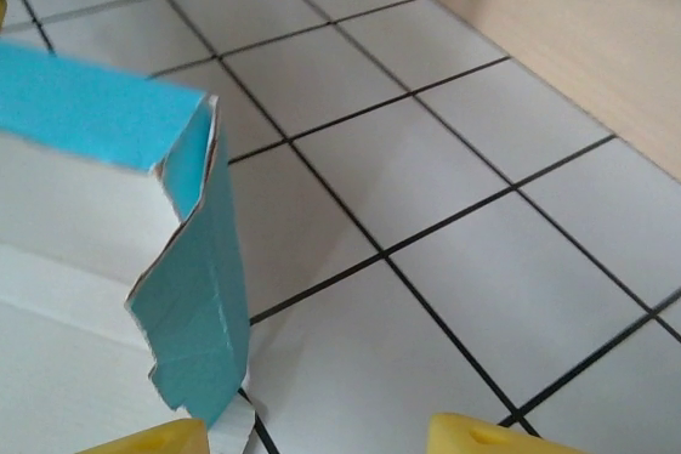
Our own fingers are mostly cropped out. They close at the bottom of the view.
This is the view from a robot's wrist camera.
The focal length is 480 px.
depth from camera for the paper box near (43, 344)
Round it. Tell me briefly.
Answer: Looks like 22 cm.
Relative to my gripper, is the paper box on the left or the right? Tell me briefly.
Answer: Left, judging by the image.
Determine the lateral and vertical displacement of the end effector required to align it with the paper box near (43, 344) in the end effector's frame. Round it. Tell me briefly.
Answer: Move the gripper 12 cm left and 6 cm down.
